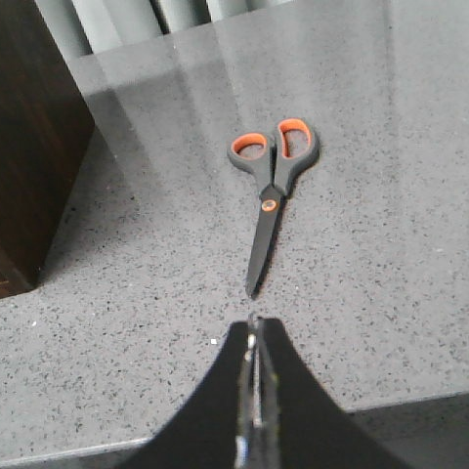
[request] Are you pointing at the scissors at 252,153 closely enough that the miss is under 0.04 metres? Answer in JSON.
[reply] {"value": true}
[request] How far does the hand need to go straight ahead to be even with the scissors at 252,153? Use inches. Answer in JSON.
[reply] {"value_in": 12.4}
